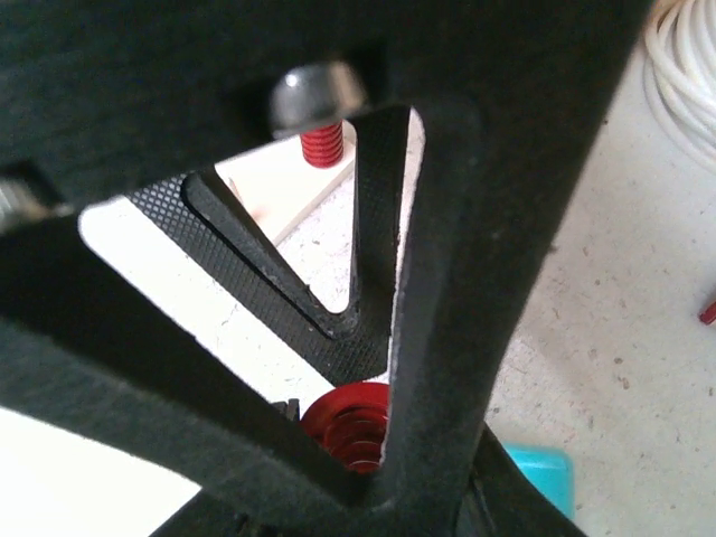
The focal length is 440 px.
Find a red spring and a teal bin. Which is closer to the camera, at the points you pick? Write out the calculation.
Red spring: at (321, 144), depth ≈ 29.2 cm
Teal bin: at (548, 469), depth ≈ 20.2 cm
Depths: 20.2 < 29.2
Closer to the camera: teal bin
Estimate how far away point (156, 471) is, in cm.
25.3
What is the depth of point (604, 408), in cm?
27.2
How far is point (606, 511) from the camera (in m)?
0.253
